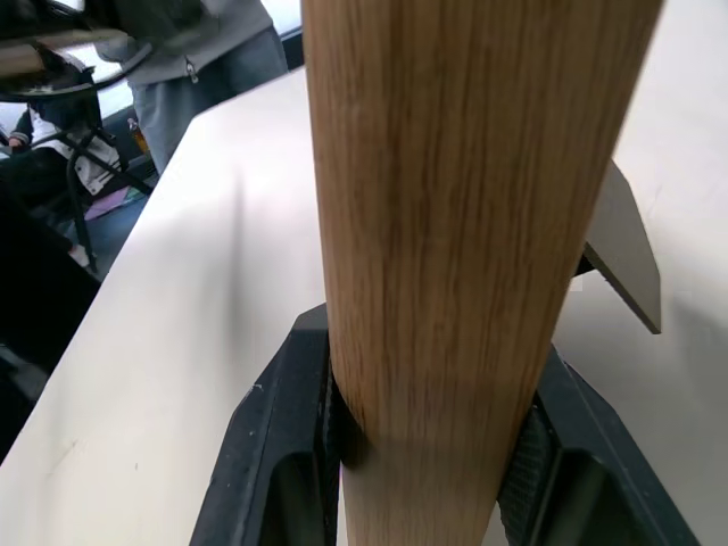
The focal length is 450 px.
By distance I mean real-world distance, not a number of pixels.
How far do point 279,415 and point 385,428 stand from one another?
0.015 metres

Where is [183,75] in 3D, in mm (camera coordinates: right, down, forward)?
(-366, -414, 935)

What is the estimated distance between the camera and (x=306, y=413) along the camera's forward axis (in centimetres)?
6.0

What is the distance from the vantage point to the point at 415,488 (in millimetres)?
71

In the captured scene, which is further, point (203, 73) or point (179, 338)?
point (203, 73)

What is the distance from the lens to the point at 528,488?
64 millimetres

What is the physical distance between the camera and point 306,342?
0.072 m

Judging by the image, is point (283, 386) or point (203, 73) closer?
point (283, 386)

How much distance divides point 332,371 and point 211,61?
104.2 centimetres

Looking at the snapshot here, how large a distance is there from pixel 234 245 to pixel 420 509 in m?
0.239

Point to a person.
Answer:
(195, 52)

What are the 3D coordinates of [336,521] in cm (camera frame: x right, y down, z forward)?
(-0.3, 3.7, 6.7)

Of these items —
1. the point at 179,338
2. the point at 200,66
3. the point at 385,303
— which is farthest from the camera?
the point at 200,66

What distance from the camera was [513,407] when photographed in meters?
0.062

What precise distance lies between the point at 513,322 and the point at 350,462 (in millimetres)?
35

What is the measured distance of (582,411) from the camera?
6.1cm

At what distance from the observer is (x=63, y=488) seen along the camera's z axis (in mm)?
190

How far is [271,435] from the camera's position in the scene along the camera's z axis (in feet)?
0.191

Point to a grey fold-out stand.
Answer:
(619, 255)
